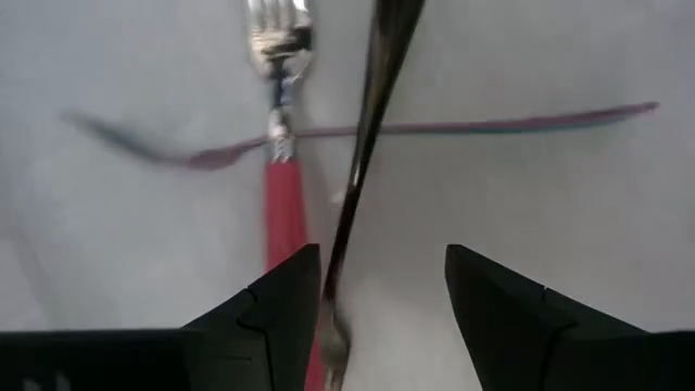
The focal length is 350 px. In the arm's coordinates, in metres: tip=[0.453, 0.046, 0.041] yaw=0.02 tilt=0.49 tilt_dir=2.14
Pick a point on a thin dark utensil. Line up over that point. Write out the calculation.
Thin dark utensil: pixel (364, 141)
Where the gripper would land: (402, 249)
Gap right in the image: about -0.012 m
Gap up in the image: about 0.044 m
Image right, in the arm's axes = (cos(yaw), sin(yaw)) = (cos(0.02), sin(0.02)) = (1.000, 0.020)
Image up, in the arm's axes = (-sin(yaw), cos(yaw)) = (-0.020, 1.000)
Move = gap right * image right + gap up * image up = -0.012 * (1.000, 0.020) + 0.044 * (-0.020, 1.000) = (-0.013, 0.044) m
Target = tip + move = (0.453, 0.046) + (-0.013, 0.044) = (0.440, 0.090) m
Length of the move = sqrt((-0.013)^2 + 0.044^2) = 0.046 m
Already lined up (within 0.02 m)? 0.046 >= 0.02, so no
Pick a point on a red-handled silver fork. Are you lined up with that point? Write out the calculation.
Red-handled silver fork: pixel (280, 152)
Where the gripper would land: (402, 249)
Gap right in the image: about -0.048 m
Gap up in the image: about 0.041 m
Image right, in the arm's axes = (cos(yaw), sin(yaw)) = (cos(0.02), sin(0.02)) = (1.000, 0.020)
Image up, in the arm's axes = (-sin(yaw), cos(yaw)) = (-0.020, 1.000)
Move = gap right * image right + gap up * image up = -0.048 * (1.000, 0.020) + 0.041 * (-0.020, 1.000) = (-0.049, 0.040) m
Target = tip + move = (0.453, 0.046) + (-0.049, 0.040) = (0.404, 0.086) m
Length of the move = sqrt((-0.049)^2 + 0.040^2) = 0.063 m
Lined up (within 0.02 m)? 0.063 >= 0.02, so no
